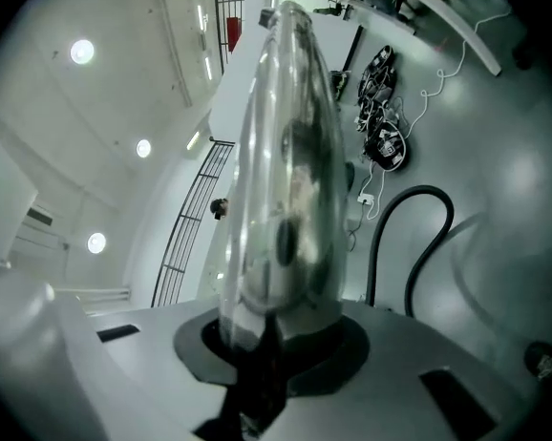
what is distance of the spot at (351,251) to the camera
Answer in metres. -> About 1.407 m.
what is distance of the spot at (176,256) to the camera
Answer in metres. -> About 3.524 m.
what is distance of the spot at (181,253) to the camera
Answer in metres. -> About 3.573 m.
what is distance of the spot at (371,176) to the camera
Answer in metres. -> About 1.294 m.
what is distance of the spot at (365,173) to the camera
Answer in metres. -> About 1.415 m.
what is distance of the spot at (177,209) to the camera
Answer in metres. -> About 3.961 m.
